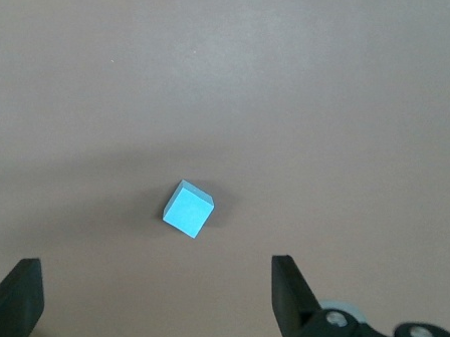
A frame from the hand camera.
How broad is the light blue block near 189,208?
~6.6cm.
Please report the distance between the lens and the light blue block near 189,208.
~60.7cm.
